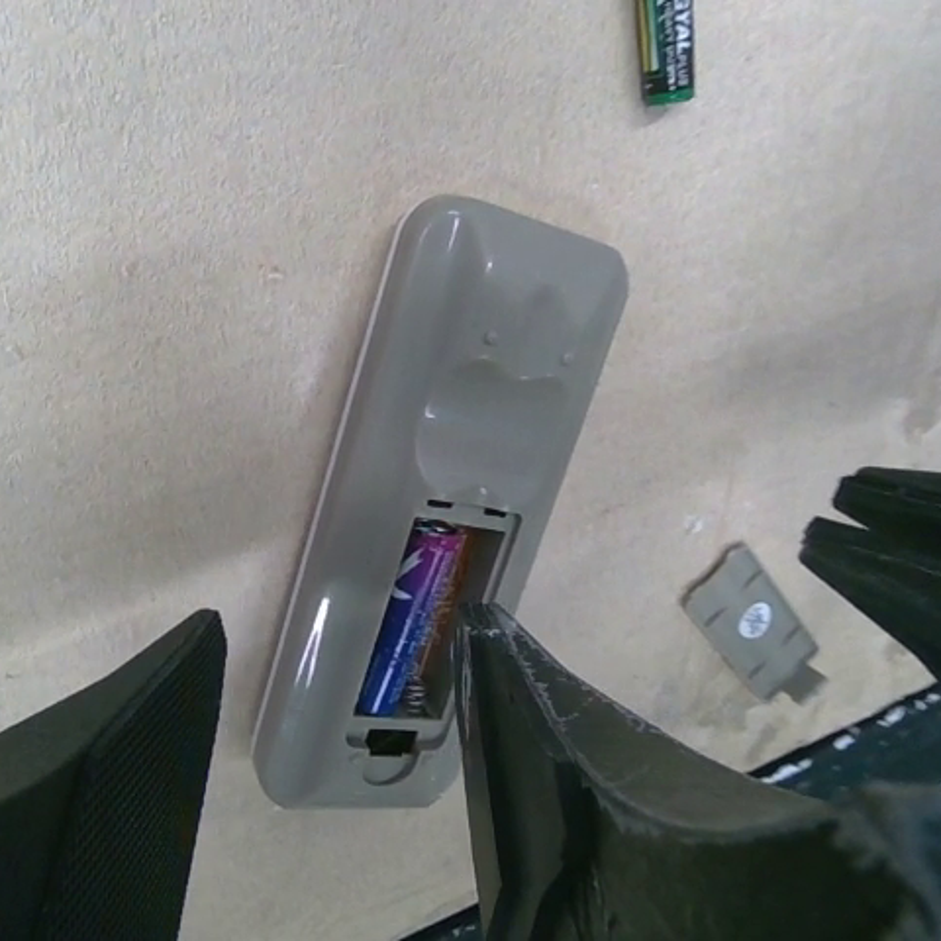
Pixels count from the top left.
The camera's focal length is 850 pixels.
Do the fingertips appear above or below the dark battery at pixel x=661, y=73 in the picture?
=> Below
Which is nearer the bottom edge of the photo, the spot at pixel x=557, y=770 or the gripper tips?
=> The spot at pixel x=557, y=770
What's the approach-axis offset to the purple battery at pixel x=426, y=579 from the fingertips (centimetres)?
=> 1.7 cm
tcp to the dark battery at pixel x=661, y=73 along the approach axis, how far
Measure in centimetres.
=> 8.7 cm
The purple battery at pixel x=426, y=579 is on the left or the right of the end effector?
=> Right
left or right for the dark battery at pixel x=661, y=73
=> Right
